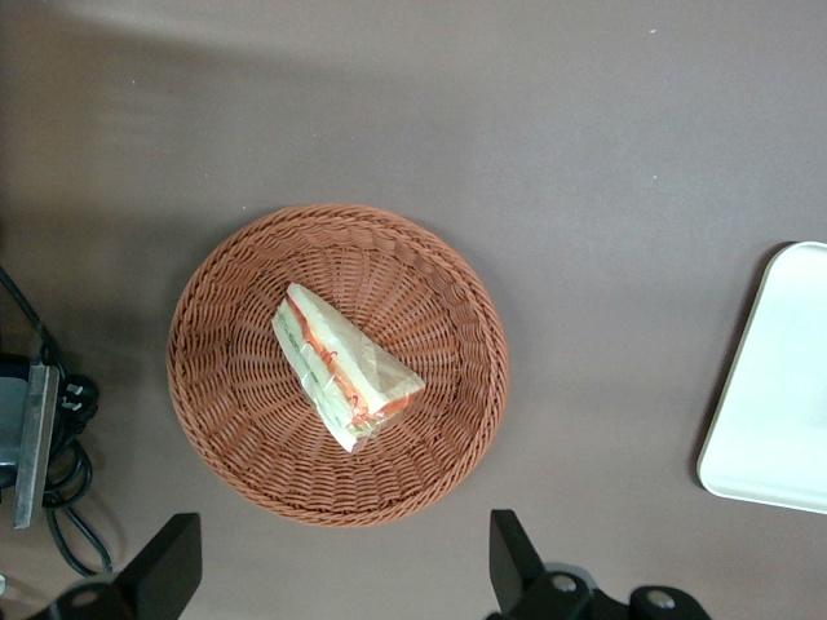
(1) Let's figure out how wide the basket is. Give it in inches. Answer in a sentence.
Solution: The basket is approximately 11.3 in in width.
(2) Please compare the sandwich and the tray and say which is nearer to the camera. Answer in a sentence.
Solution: Of the sandwich and the tray, the shallower in depth is the sandwich.
